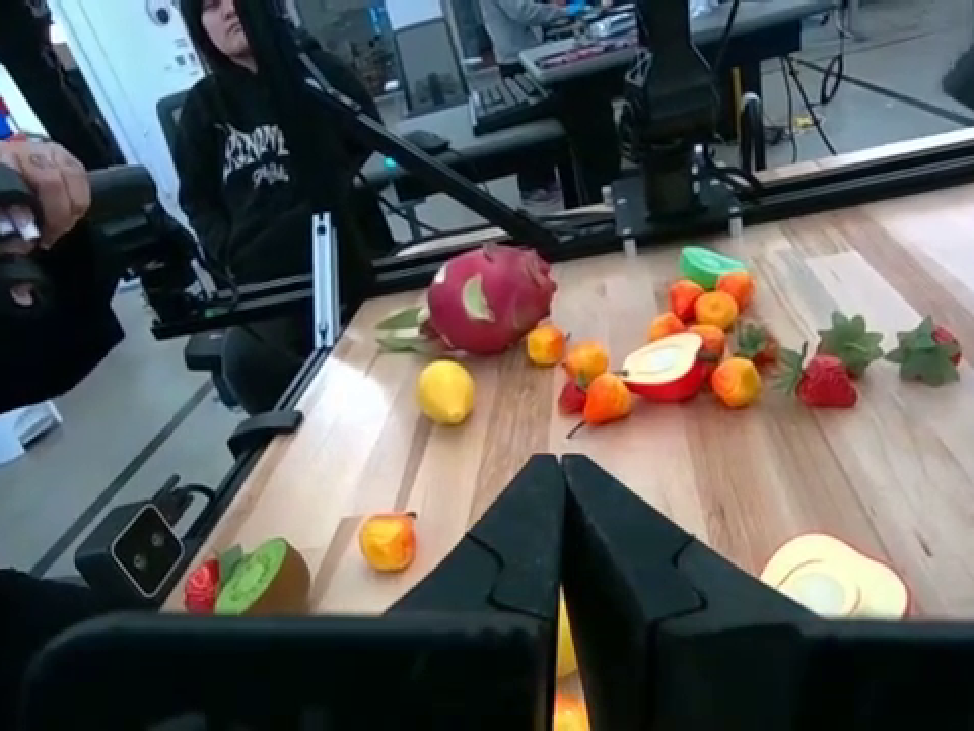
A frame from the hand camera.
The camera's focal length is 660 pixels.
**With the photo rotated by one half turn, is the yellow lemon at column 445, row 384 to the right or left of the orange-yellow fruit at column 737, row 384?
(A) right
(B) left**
A

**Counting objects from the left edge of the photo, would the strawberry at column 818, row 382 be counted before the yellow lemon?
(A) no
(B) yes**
A

